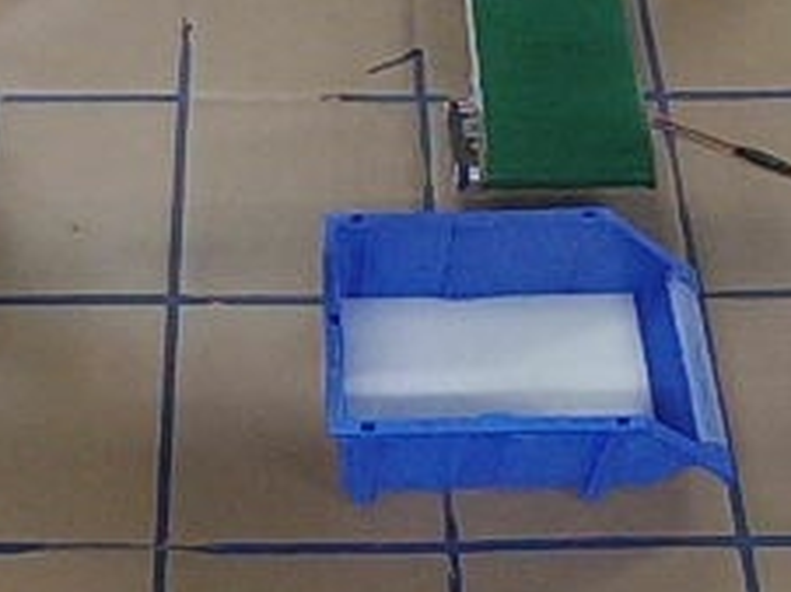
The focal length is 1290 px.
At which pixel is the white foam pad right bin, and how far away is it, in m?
(435, 355), 1.116 m
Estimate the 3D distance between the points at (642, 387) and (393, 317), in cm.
22.0
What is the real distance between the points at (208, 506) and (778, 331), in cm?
53.1
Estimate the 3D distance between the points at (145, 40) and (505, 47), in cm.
37.3
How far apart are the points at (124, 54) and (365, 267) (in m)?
0.40
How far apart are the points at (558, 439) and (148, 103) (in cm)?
56.1
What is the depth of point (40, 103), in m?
1.30
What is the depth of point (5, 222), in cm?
122.5
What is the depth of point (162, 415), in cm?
112.0
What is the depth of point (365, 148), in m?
1.26
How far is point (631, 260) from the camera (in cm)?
110.7
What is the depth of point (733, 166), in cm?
124.9
